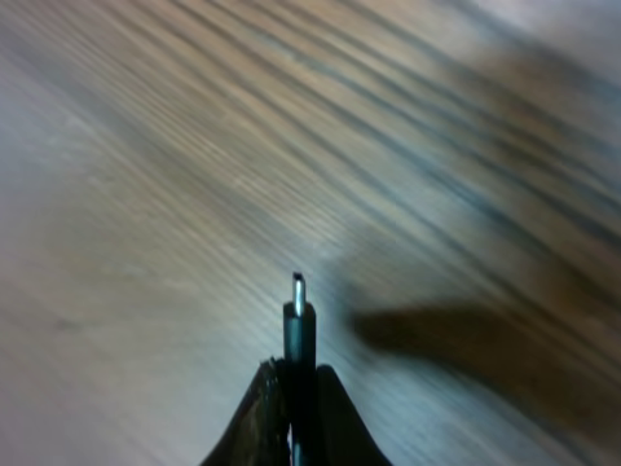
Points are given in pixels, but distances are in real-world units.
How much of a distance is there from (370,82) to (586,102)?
0.044 metres

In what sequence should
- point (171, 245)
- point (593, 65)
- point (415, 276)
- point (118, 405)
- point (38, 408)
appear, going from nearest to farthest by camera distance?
point (593, 65) < point (415, 276) < point (171, 245) < point (118, 405) < point (38, 408)

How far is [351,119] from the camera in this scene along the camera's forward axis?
102mm

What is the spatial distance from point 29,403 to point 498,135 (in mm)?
228

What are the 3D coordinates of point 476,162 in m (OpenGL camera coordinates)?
(0.036, 0.015, -0.091)

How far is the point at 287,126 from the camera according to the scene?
0.110 m

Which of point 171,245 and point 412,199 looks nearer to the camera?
point 412,199

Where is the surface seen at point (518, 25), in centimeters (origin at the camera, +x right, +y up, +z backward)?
(4.2, 4.2, -8.3)

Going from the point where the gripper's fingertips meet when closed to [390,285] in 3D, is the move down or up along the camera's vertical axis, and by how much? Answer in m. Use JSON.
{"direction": "up", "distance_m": 0.021}

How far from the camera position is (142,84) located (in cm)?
13.0

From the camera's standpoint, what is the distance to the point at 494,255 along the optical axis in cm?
9.3

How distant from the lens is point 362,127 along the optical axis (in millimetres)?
101

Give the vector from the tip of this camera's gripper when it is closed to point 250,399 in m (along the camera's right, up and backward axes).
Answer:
(-0.010, 0.005, 0.020)

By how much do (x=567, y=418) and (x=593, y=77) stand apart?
0.072 meters

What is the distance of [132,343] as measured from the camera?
154 millimetres

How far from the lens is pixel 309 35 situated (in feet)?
0.338

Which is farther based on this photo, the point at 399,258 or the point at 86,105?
the point at 86,105

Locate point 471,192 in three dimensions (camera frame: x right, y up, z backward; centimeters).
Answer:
(3.6, 0.9, -9.3)

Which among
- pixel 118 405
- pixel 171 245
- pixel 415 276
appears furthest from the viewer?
pixel 118 405

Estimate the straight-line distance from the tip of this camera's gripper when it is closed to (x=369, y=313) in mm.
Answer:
25

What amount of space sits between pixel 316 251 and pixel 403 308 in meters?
0.027

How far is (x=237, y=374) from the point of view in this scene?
13.3 centimetres

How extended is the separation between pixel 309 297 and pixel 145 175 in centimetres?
6.8

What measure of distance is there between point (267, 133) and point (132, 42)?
5.6cm

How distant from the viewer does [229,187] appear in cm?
12.2

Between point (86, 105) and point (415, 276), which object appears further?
point (86, 105)

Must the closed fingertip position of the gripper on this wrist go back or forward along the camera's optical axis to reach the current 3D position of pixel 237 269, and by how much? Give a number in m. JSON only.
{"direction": "forward", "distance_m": 0.031}
